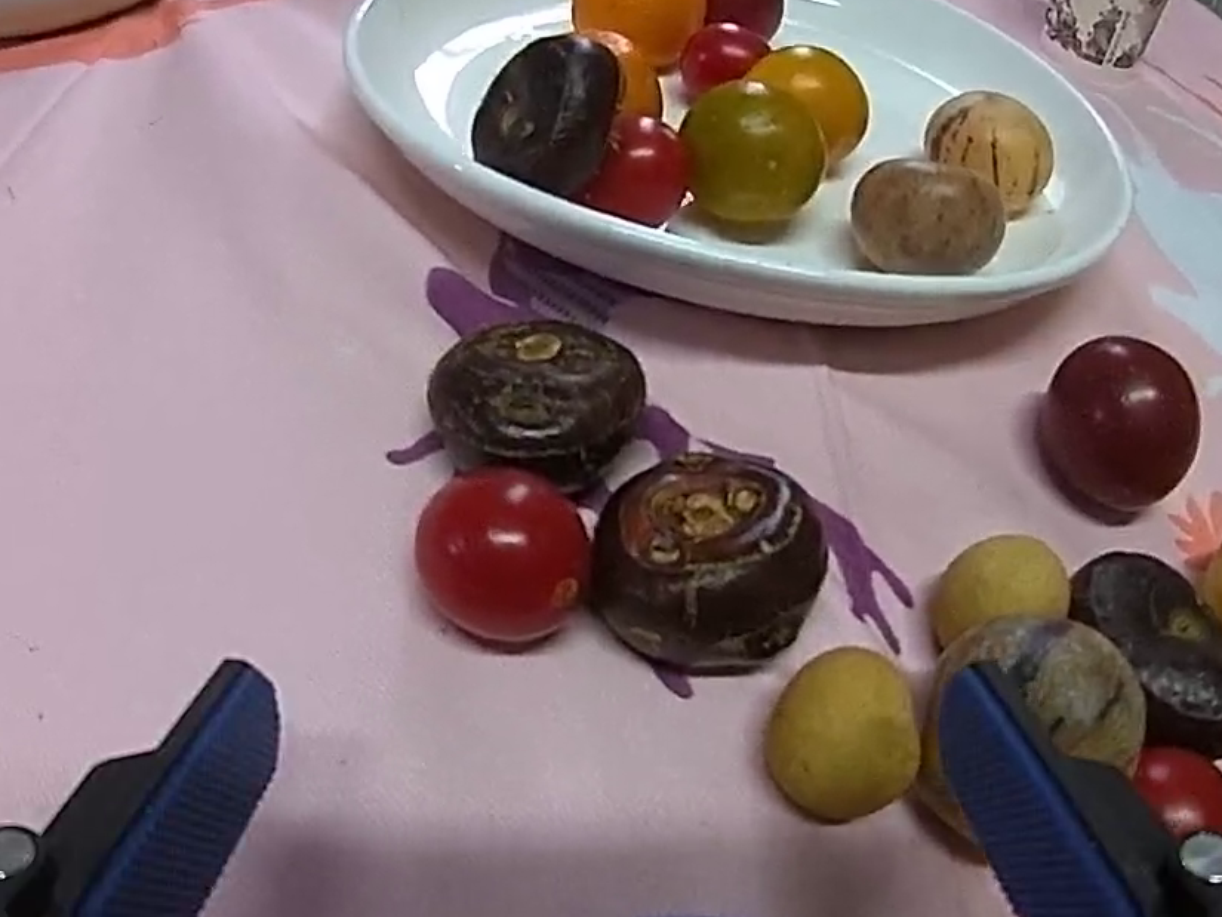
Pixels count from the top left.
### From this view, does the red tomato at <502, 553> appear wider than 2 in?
No

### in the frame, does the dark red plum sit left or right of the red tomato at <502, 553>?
right

